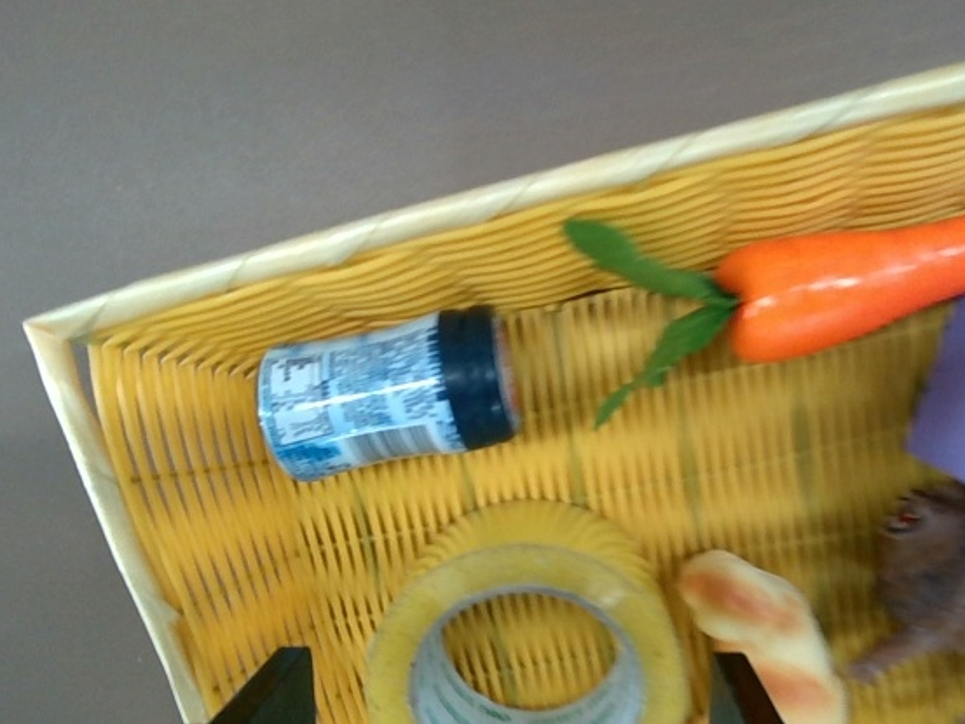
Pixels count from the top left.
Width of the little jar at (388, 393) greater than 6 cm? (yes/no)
No
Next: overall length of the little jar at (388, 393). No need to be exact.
8 cm
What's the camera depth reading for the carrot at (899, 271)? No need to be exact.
22 cm
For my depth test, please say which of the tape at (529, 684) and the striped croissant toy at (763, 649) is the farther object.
The tape
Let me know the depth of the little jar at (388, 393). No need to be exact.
21 cm
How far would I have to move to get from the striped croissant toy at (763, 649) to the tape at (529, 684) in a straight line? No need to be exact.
10 cm
